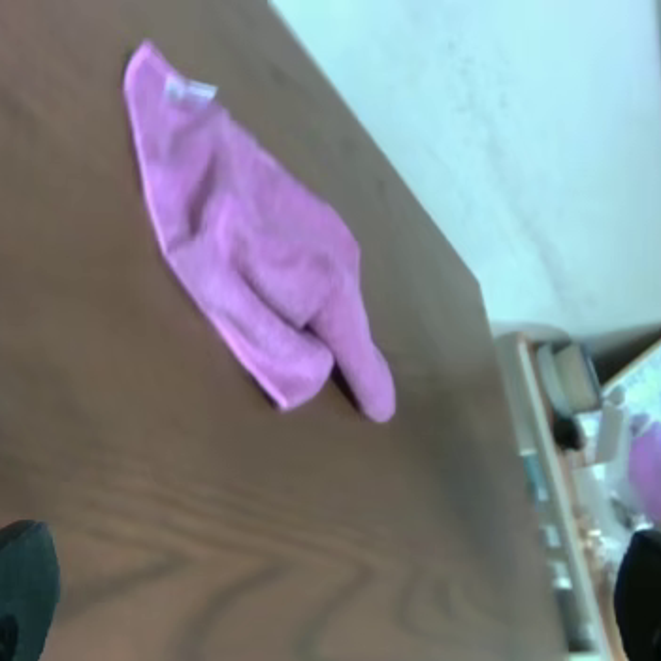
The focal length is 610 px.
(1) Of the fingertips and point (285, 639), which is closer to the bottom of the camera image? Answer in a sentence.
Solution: Point (285, 639) is closer to the bottom edge than the fingertips.
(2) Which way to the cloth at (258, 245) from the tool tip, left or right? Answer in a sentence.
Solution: It's left for the cloth.
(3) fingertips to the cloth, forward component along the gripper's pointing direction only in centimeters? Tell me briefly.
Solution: About 26.8 centimetres along the axis.
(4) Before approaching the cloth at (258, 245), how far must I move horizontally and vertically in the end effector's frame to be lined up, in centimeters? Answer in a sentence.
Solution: The gripper should go 4.2 centimetres left and 3.4 centimetres down.
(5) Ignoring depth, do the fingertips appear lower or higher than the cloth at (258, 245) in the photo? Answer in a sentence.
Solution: In the photo, the fingertips appear lower than the cloth at (258, 245).
